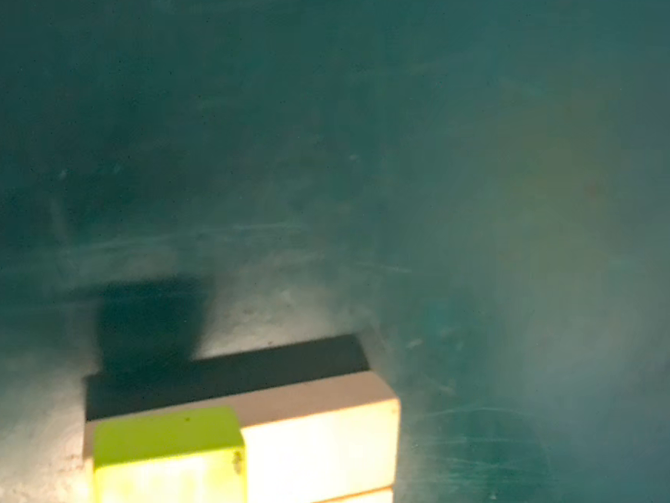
(1) How much distance separates the camera from the surface at <19, 158>?
Solution: 0.093 m
(2) depth of the surface at <229, 320>
Solution: 0.120 m
(3) What's the depth to the surface at <41, 25>?
Solution: 0.090 m
(4) the depth at the surface at <124, 50>?
Solution: 0.097 m
(5) From the camera's point of view, how much farther is the surface at <657, 127> than the surface at <371, 174>?
Solution: 0.027 m
(6) Could you check if the surface at <501, 356> is closer to the camera than 0.09 m? True or false?
Solution: False
